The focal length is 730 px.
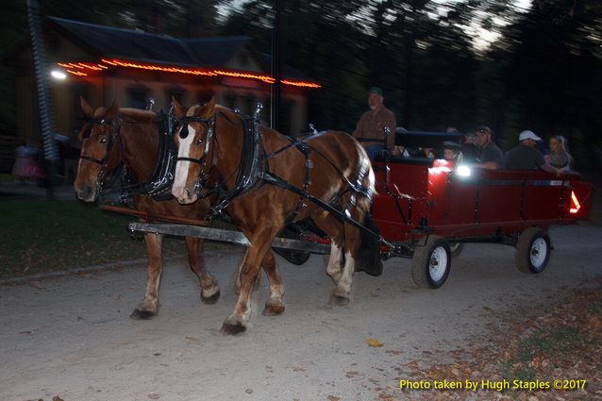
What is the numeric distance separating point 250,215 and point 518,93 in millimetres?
23556

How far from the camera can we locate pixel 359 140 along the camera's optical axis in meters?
9.93

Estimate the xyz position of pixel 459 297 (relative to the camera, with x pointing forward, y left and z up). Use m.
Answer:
(8.91, -1.94, -1.19)

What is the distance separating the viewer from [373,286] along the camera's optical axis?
9.41 meters

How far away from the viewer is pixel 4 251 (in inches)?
394

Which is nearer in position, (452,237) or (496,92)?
(452,237)

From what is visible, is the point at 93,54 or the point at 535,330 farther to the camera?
the point at 93,54

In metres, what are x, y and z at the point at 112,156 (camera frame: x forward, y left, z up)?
(6.84, 1.78, 0.42)

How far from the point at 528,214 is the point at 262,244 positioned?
17.7ft

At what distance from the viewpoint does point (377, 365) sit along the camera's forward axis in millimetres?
6090

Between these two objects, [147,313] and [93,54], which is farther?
[93,54]

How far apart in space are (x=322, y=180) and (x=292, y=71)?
67.5ft

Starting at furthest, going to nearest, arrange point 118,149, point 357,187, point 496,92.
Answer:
point 496,92, point 357,187, point 118,149

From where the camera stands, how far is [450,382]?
5582 mm

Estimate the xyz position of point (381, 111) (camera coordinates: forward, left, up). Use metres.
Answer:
(9.66, -1.07, 1.18)

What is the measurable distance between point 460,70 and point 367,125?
1910 cm

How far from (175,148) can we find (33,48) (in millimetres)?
7184

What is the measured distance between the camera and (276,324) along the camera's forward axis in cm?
734

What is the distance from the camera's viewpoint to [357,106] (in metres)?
26.3

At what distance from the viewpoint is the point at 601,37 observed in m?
27.5

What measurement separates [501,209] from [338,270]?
2.85 m

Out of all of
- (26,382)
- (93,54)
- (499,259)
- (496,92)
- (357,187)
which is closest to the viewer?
(26,382)

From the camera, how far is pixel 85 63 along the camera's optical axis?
79.1 ft
